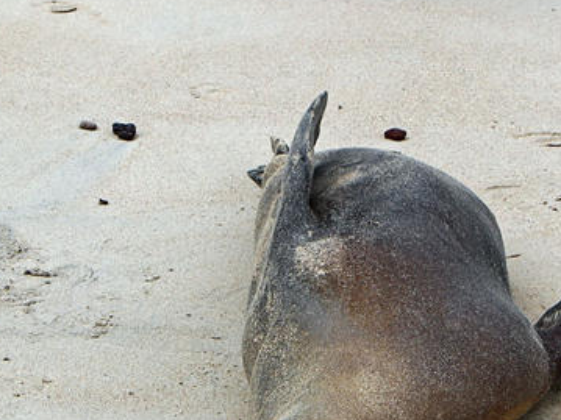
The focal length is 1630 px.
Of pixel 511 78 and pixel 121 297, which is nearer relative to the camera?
pixel 121 297

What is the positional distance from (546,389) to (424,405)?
347mm

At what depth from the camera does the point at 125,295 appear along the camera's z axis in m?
3.51

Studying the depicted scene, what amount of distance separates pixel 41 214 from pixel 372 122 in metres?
0.95

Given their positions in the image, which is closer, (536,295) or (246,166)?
(536,295)

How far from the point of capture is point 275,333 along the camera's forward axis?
9.42 ft

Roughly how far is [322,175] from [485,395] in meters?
0.70

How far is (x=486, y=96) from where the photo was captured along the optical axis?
14.7ft

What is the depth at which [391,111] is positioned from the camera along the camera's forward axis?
14.4 ft

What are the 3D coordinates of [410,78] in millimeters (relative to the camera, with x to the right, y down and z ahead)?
(368, -373, 4617)

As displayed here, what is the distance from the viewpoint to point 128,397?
10.2 feet

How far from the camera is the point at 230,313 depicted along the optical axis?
341 cm

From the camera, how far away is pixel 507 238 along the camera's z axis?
368 cm

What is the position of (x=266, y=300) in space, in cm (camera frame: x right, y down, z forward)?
(-2, 16, 296)

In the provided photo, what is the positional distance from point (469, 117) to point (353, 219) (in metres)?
1.39

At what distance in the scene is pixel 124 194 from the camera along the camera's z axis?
13.2 feet

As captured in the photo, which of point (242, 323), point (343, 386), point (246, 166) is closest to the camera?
point (343, 386)

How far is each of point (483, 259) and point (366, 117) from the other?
4.04ft

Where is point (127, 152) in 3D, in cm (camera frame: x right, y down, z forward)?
(-39, -15, 425)

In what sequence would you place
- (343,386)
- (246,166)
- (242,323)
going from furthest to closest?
(246,166) > (242,323) > (343,386)

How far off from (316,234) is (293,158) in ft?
0.60

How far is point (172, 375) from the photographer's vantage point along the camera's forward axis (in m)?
3.17

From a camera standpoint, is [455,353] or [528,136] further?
[528,136]
